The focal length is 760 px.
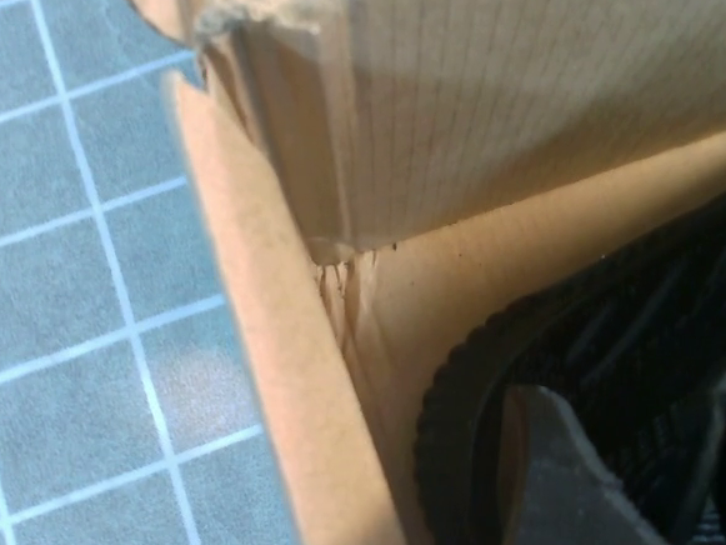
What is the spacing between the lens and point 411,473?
20.3 cm

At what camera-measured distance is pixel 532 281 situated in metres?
0.216

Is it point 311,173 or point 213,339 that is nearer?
point 311,173

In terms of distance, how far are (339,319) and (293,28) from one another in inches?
4.45

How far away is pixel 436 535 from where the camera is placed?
0.190 metres

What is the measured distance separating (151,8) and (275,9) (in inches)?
0.66

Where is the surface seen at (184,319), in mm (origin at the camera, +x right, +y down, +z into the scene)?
(-54, 14, 226)

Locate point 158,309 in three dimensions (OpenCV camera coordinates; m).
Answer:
(-0.062, 0.011, 0.228)

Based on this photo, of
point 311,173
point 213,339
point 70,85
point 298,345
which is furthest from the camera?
point 70,85

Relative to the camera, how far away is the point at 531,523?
0.072 metres

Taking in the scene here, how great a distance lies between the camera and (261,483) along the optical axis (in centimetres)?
21.3

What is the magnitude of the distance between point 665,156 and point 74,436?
0.620 feet

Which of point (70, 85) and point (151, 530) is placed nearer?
point (151, 530)

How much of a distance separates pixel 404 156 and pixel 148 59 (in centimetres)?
12.8

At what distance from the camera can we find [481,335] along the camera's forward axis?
0.211m

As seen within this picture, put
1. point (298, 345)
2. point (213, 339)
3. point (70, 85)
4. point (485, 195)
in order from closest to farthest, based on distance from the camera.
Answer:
point (298, 345) → point (485, 195) → point (213, 339) → point (70, 85)

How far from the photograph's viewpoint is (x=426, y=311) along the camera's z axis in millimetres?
214

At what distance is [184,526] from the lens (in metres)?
0.211

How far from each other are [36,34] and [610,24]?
195 mm

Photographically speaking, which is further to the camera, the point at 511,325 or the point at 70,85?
the point at 70,85

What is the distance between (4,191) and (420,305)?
0.136 meters

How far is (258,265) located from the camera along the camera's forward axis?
99 mm

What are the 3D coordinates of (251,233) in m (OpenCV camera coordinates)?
(-0.015, -0.005, 0.100)
